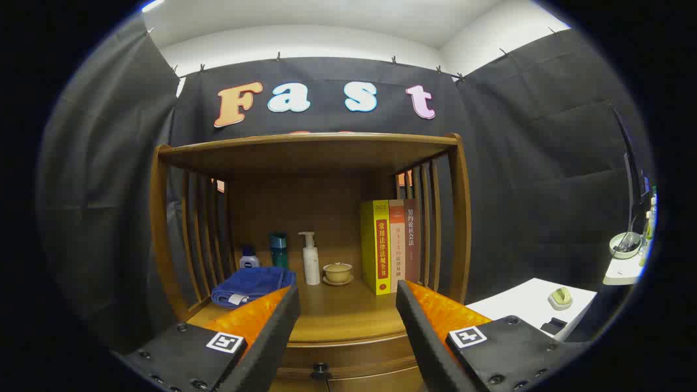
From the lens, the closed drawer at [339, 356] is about 27.1 cm away.
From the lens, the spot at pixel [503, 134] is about 98.1 cm away.
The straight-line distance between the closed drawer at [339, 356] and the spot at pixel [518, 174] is 125.0 cm.
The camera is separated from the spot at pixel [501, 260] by 95.3 cm.
